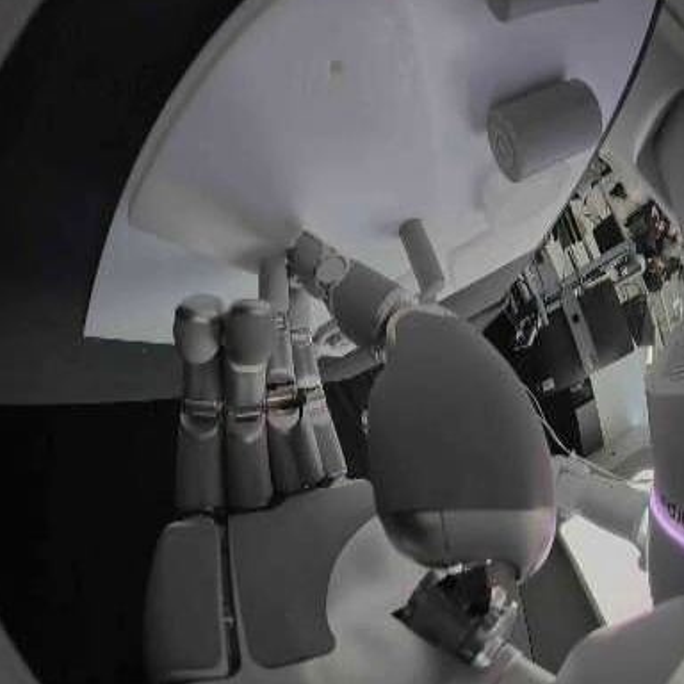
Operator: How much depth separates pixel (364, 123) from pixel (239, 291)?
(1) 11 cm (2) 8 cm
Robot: 2
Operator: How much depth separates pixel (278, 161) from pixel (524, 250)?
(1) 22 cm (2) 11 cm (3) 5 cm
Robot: 1
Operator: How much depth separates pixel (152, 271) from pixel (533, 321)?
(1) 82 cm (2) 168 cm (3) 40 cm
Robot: 1
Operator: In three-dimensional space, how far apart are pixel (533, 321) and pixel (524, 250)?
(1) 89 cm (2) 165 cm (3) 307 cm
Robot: 1
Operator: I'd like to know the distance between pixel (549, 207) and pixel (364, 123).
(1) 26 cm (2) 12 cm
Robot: 1
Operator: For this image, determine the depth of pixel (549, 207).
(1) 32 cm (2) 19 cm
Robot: 2
